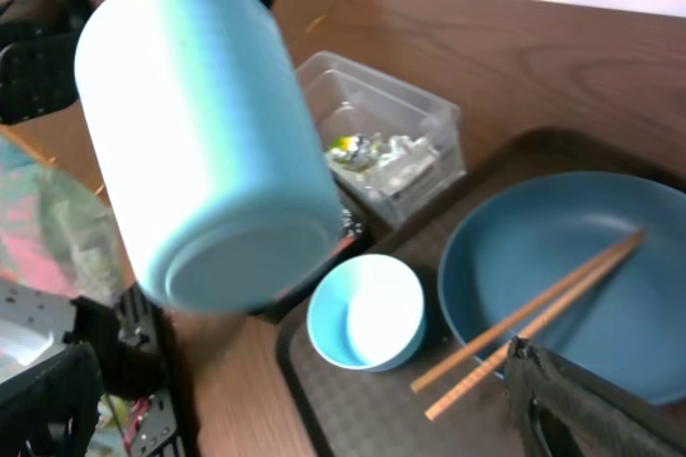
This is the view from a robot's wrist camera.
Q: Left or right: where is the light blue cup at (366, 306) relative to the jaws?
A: right
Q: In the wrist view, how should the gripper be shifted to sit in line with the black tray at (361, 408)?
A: right by 2.5 inches, down by 9.9 inches
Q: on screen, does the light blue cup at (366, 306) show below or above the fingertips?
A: above
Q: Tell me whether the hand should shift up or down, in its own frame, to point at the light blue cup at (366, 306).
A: down
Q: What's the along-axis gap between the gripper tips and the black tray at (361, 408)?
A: 8.5 inches
